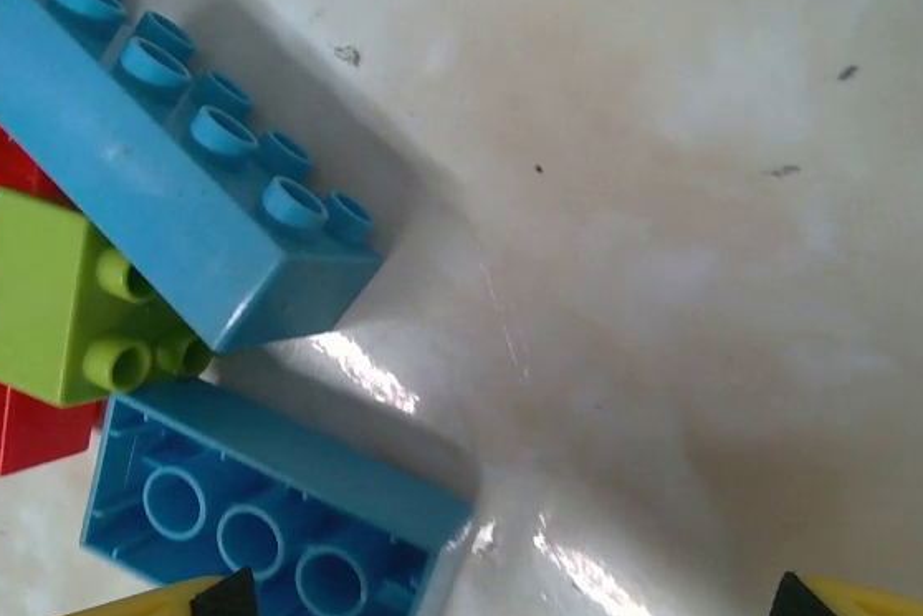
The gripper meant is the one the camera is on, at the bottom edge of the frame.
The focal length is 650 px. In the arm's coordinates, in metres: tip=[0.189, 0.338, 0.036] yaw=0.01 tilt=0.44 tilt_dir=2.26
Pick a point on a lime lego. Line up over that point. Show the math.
Lime lego: pixel (52, 297)
Going straight down, the gripper lands at: (551, 541)
Offset right in the picture ≈ -0.074 m
Offset up in the picture ≈ 0.045 m
Picture right, in the arm's axes = (cos(yaw), sin(yaw)) = (cos(0.01), sin(0.01)) = (1.000, 0.010)
Picture up, in the arm's axes = (-sin(yaw), cos(yaw)) = (-0.010, 1.000)
Move = offset right × picture right + offset up × picture up = -0.074 × (1.000, 0.010) + 0.045 × (-0.010, 1.000) = (-0.074, 0.044) m
Target = tip + move = (0.189, 0.338) + (-0.074, 0.044) = (0.115, 0.382) m
Length of the move = √((-0.074)² + 0.044²) = 0.086 m
Lined up already (within 0.02 m)? 0.086 ≥ 0.02, so no
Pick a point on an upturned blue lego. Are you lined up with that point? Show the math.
Upturned blue lego: pixel (275, 539)
Going straight down, the gripper lands at: (551, 541)
Offset right in the picture ≈ -0.047 m
Offset up in the picture ≈ 0.001 m
Picture right, in the arm's axes = (cos(yaw), sin(yaw)) = (cos(0.01), sin(0.01)) = (1.000, 0.010)
Picture up, in the arm's axes = (-sin(yaw), cos(yaw)) = (-0.010, 1.000)
Move = offset right × picture right + offset up × picture up = -0.047 × (1.000, 0.010) + 0.001 × (-0.010, 1.000) = (-0.047, 0.001) m
Target = tip + move = (0.189, 0.338) + (-0.047, 0.001) = (0.142, 0.339) m
Length of the move = √((-0.047)² + 0.001²) = 0.047 m
Lined up (within 0.02 m)? 0.047 ≥ 0.02, so no
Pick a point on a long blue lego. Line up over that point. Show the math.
Long blue lego: pixel (161, 174)
Going straight down, the gripper lands at: (551, 541)
Offset right in the picture ≈ -0.050 m
Offset up in the picture ≈ 0.063 m
Picture right, in the arm's axes = (cos(yaw), sin(yaw)) = (cos(0.01), sin(0.01)) = (1.000, 0.010)
Picture up, in the arm's axes = (-sin(yaw), cos(yaw)) = (-0.010, 1.000)
Move = offset right × picture right + offset up × picture up = -0.050 × (1.000, 0.010) + 0.063 × (-0.010, 1.000) = (-0.051, 0.062) m
Target = tip + move = (0.189, 0.338) + (-0.051, 0.062) = (0.138, 0.400) m
Length of the move = √((-0.051)² + 0.062²) = 0.080 m
Lined up already (within 0.02 m)? 0.080 ≥ 0.02, so no
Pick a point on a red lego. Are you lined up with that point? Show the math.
Red lego: pixel (19, 431)
Going straight down, the gripper lands at: (551, 541)
Offset right in the picture ≈ -0.098 m
Offset up in the picture ≈ 0.019 m
Picture right, in the arm's axes = (cos(yaw), sin(yaw)) = (cos(0.01), sin(0.01)) = (1.000, 0.010)
Picture up, in the arm's axes = (-sin(yaw), cos(yaw)) = (-0.010, 1.000)
Move = offset right × picture right + offset up × picture up = -0.098 × (1.000, 0.010) + 0.019 × (-0.010, 1.000) = (-0.098, 0.018) m
Target = tip + move = (0.189, 0.338) + (-0.098, 0.018) = (0.091, 0.356) m
Length of the move = √((-0.098)² + 0.018²) = 0.100 m
Lined up (within 0.02 m)? 0.100 ≥ 0.02, so no
